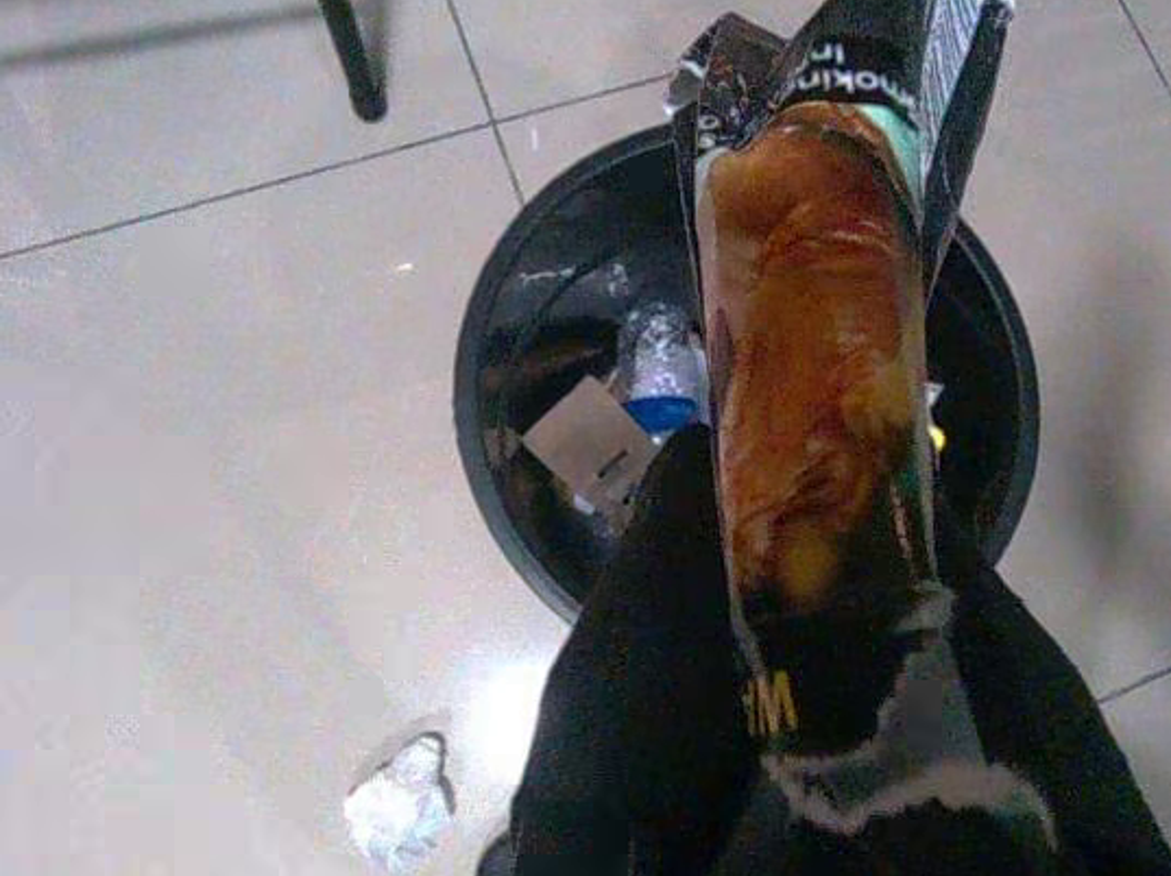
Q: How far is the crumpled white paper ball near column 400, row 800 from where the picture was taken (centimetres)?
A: 53.4 centimetres or so.
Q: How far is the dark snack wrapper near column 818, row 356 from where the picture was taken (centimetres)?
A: 6.0 centimetres or so.
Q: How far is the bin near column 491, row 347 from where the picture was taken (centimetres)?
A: 38.9 centimetres or so.
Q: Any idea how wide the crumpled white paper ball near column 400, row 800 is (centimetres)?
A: I'd estimate 6.4 centimetres.
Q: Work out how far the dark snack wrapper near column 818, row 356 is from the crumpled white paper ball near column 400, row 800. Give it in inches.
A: approx 22.3 inches
